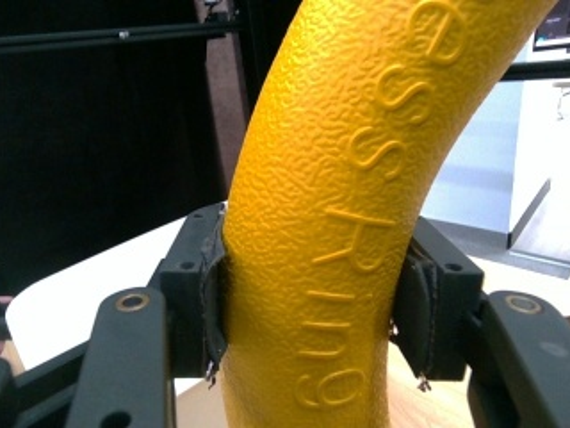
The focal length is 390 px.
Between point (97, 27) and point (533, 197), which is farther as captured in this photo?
point (533, 197)

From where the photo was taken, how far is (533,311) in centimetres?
6.7

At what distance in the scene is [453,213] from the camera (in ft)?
5.706

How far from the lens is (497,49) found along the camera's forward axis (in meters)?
0.062

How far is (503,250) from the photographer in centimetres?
166.1

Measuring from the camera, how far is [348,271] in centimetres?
7.1

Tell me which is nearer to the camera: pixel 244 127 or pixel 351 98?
pixel 351 98

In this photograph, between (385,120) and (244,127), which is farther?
(244,127)

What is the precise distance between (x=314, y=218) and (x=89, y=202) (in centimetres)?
132.8

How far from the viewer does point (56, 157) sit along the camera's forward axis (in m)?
1.131

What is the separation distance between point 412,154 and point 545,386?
0.124ft

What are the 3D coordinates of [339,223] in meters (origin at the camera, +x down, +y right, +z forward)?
(0.002, 0.009, 0.068)

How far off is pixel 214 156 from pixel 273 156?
5.006ft

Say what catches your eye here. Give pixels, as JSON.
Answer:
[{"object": "ring", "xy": [339, 170]}]

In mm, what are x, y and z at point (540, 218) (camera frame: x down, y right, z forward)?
(21, 1193, 1846)

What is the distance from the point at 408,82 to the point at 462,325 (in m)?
0.045

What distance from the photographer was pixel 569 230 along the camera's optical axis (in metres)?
1.723

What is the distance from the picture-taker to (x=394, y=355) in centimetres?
37.4
